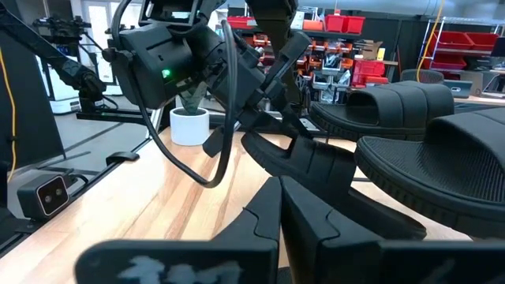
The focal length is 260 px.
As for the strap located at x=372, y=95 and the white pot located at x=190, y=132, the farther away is the white pot.
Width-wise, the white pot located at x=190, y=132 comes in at 9.1 cm.
